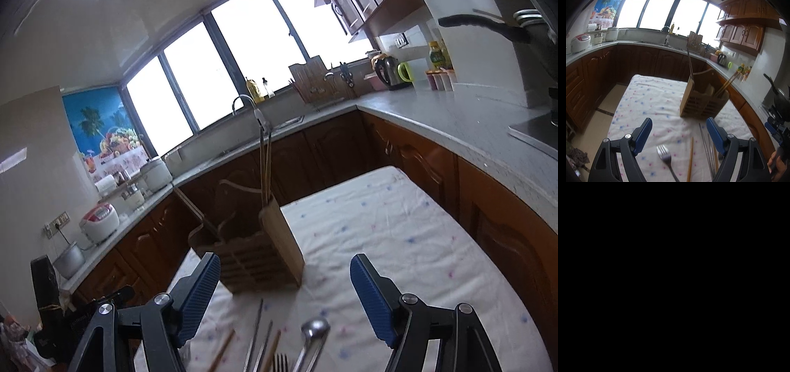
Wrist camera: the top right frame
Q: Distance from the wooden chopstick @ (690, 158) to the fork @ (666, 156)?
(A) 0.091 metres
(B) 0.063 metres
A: (B) 0.063 metres
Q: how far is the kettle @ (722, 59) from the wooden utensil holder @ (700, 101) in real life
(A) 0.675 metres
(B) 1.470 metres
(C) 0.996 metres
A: (B) 1.470 metres
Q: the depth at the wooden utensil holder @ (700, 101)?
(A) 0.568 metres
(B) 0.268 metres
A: (B) 0.268 metres
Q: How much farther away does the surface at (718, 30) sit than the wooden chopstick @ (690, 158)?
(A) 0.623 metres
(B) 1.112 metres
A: (B) 1.112 metres
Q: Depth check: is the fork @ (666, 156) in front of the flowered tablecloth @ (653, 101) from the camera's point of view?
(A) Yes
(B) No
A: (A) Yes
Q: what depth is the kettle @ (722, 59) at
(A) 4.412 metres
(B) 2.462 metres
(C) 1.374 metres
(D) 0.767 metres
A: (C) 1.374 metres
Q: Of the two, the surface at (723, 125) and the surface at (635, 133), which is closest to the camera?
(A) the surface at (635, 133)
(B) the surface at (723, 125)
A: (A) the surface at (635, 133)
